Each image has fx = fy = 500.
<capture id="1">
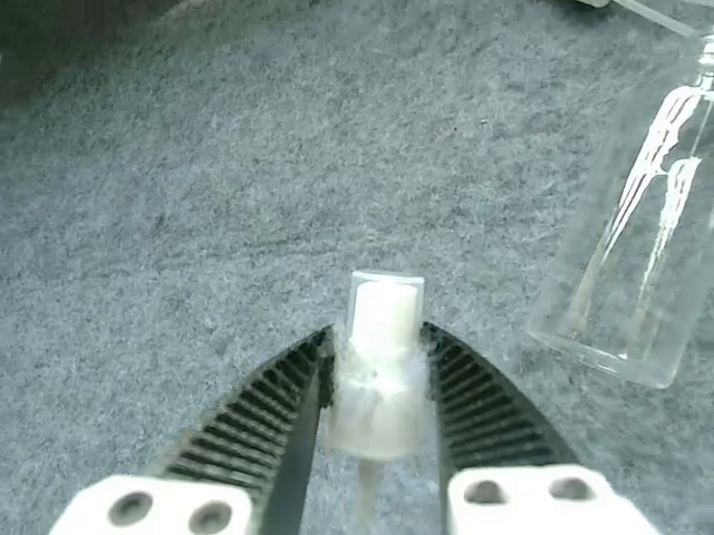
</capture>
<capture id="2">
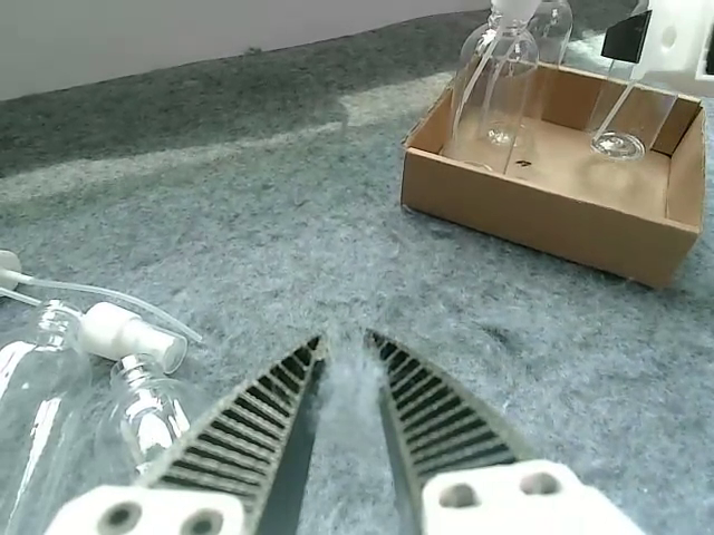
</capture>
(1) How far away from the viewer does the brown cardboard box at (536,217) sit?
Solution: 27.0 centimetres.
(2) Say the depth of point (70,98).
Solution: 38.0 centimetres.
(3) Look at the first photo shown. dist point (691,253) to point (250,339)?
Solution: 17.7 centimetres.
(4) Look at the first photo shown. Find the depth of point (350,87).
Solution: 25.1 centimetres.
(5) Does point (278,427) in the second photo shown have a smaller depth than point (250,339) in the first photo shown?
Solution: Yes.
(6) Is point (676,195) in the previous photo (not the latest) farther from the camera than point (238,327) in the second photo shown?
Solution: No.
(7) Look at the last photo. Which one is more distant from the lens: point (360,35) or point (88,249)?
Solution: Point (360,35).
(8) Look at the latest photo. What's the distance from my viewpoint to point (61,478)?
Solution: 18.9 centimetres.
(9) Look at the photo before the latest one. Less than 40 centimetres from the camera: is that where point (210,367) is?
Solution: Yes.
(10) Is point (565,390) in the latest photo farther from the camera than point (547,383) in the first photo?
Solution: Yes.
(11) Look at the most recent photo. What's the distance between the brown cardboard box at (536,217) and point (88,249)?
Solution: 24.1 centimetres.
